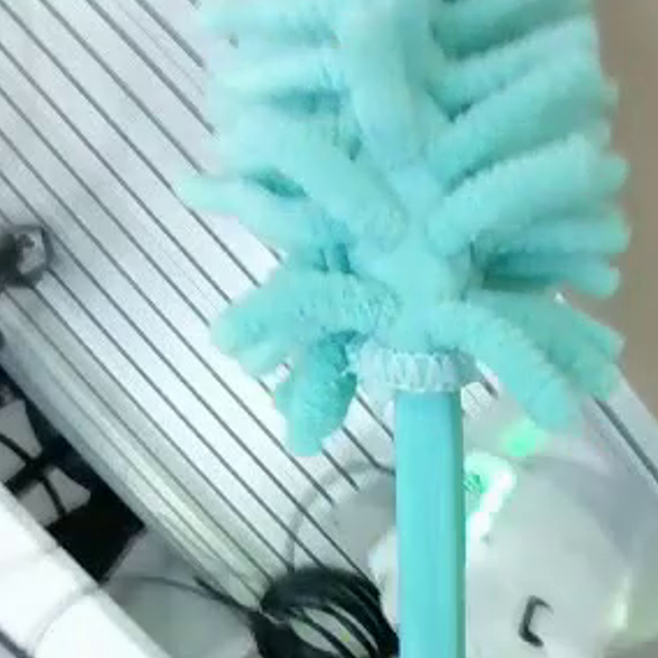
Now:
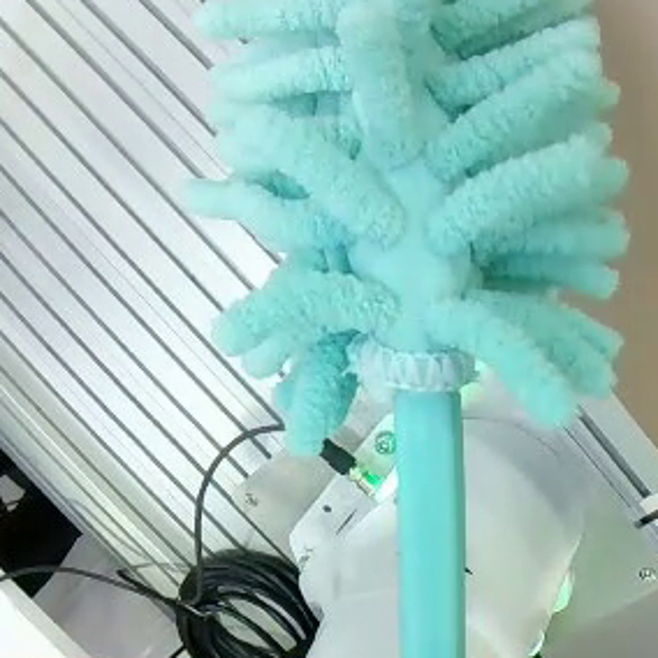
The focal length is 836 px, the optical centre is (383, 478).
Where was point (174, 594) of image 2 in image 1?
[254, 604]
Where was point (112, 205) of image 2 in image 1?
[215, 250]
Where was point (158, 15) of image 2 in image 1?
hidden
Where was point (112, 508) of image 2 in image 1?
[198, 524]
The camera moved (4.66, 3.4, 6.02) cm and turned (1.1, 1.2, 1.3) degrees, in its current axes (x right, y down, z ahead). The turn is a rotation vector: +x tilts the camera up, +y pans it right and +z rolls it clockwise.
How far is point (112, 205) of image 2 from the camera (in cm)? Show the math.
Same point in image 1: (215, 250)
Lens distortion: too large to triangulate
Estimated depth: about 54.0 cm
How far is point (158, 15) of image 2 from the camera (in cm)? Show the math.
Same point in image 1: hidden, so can't triangulate
Estimated depth: about 45.9 cm
